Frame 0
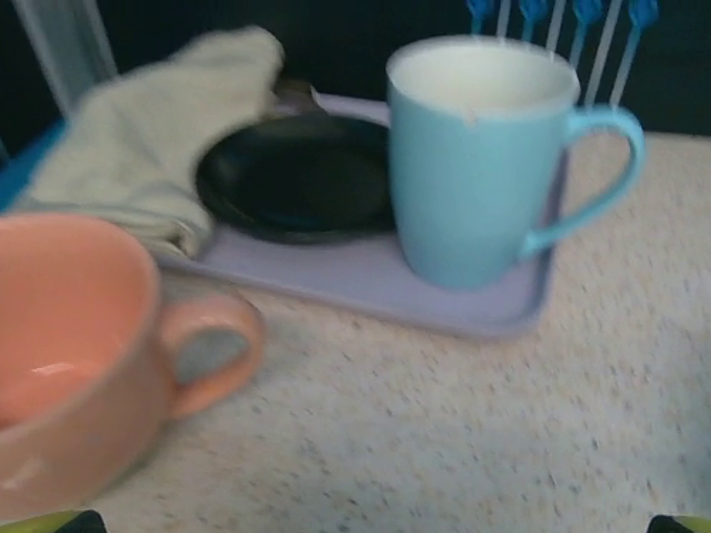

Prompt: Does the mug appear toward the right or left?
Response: Right

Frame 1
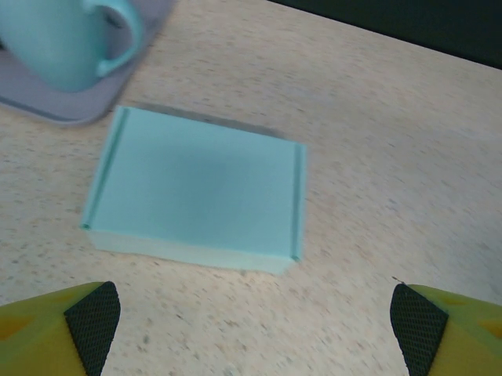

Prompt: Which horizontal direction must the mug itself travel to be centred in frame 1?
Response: Right

